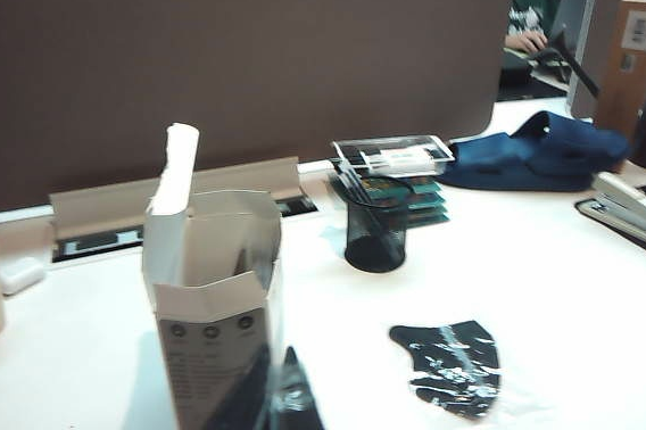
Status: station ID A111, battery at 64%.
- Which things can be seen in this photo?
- Open box, mesh cup, clear plastic case, green boards, blue cloth item, black item in clear wrap, desk, partition
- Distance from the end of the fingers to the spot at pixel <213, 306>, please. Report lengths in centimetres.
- roughly 26.1 cm
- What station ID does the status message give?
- A111
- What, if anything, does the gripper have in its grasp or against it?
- An open cardboard box, it appears
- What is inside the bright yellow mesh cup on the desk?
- The mesh cup is black, not yellow; it holds some thin items
